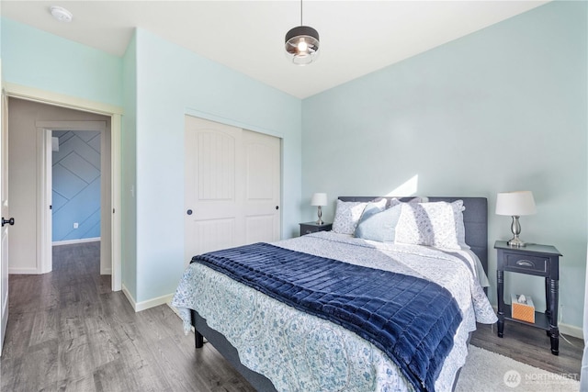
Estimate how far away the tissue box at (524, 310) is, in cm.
199.6
